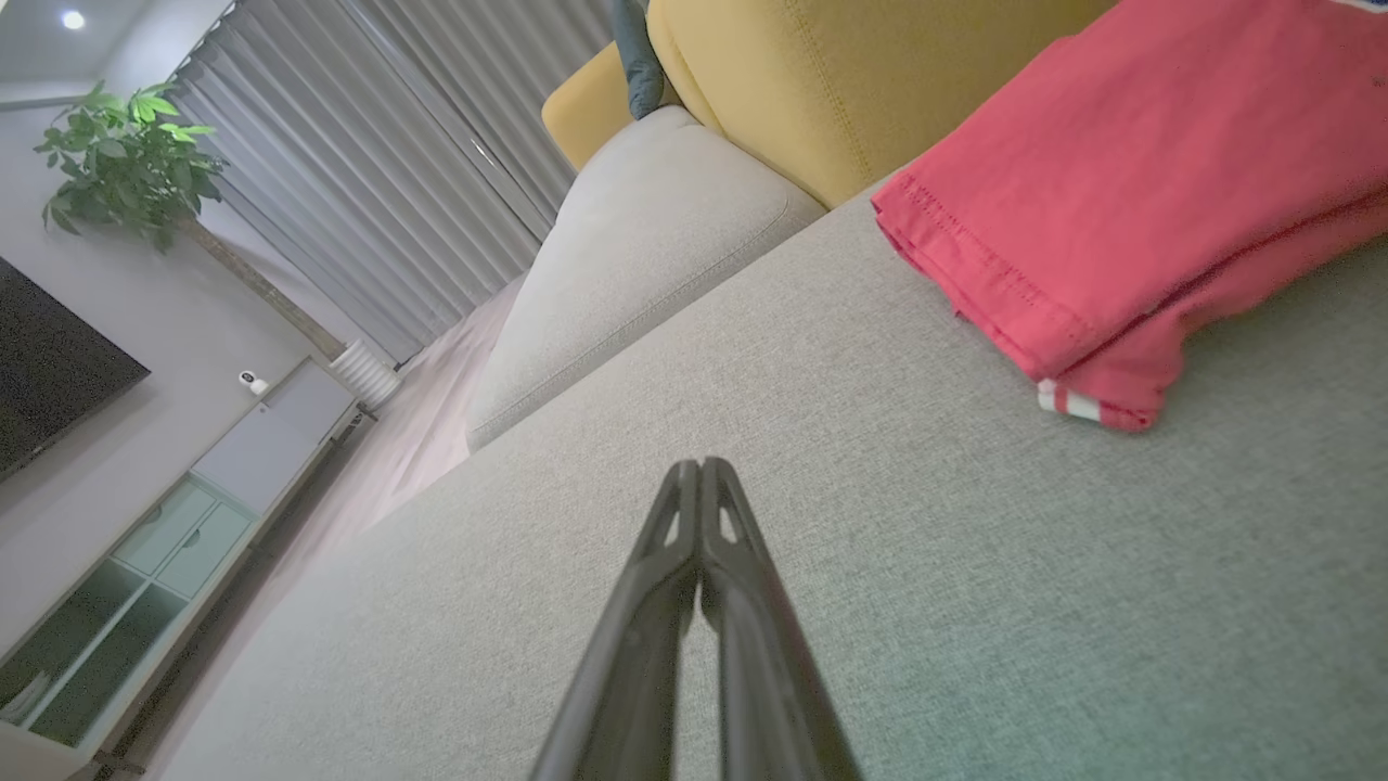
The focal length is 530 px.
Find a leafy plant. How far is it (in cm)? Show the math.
Position in the image: (130, 164)
Edges: (124, 99), (136, 236)
Span in the image = sqrt((136 - 124)^2 + (236 - 99)^2) = 138 px
Physical span: about 72.0 cm
Depth = focal length * physical span / span in the image = 530 * 72.0 / 138 = 276.5 cm
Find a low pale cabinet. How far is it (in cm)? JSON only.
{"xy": [164, 541], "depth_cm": 190.7}
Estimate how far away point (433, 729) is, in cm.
24.5
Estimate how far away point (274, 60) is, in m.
3.050
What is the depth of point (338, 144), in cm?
332.5
